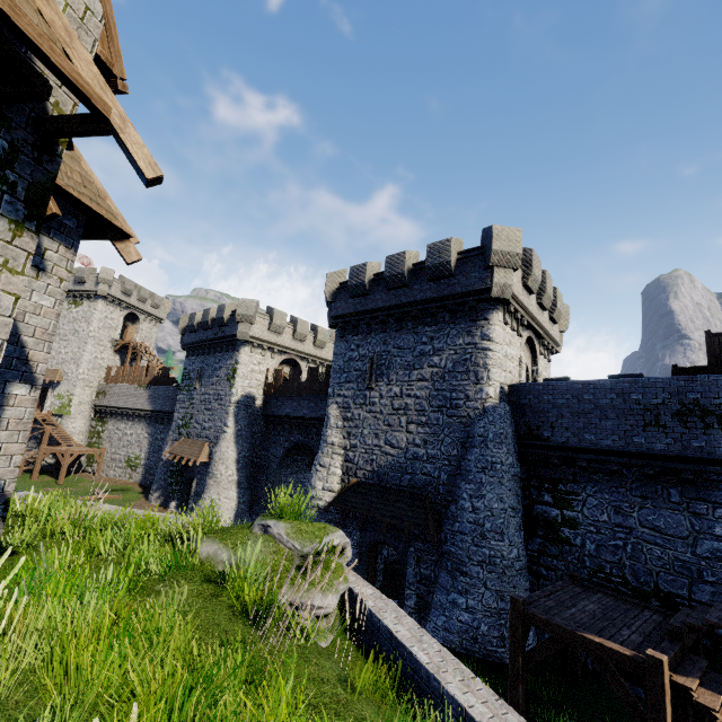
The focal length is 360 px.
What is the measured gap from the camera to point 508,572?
13070 mm

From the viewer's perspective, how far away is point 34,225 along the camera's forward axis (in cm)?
302

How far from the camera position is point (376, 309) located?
19.6 metres

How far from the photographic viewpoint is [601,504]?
43.2ft

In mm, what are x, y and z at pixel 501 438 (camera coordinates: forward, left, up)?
(14516, -5647, -3107)

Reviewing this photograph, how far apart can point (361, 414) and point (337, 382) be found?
2656 millimetres

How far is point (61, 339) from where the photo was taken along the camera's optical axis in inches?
1647

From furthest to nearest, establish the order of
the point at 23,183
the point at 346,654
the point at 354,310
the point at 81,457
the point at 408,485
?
1. the point at 81,457
2. the point at 354,310
3. the point at 408,485
4. the point at 346,654
5. the point at 23,183

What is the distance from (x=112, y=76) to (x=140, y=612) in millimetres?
5699

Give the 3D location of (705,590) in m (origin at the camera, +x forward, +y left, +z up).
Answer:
(10.80, -10.31, -6.87)

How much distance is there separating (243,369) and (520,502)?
70.8ft

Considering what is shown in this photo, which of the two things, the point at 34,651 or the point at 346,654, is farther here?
the point at 346,654

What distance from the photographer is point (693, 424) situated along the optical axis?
1138 centimetres

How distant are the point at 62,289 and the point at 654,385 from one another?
16.5 m

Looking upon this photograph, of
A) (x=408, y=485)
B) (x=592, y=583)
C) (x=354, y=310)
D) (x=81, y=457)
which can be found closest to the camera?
(x=592, y=583)

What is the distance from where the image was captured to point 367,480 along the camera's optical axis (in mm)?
18172

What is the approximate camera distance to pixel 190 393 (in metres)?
32.3

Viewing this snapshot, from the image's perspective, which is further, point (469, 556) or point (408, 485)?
point (408, 485)

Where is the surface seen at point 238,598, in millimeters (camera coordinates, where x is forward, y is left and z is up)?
(5430, 1841, -3572)

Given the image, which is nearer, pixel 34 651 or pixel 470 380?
pixel 34 651

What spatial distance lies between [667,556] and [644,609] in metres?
2.24

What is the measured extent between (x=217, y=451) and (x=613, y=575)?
24.2 metres

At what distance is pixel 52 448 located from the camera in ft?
113
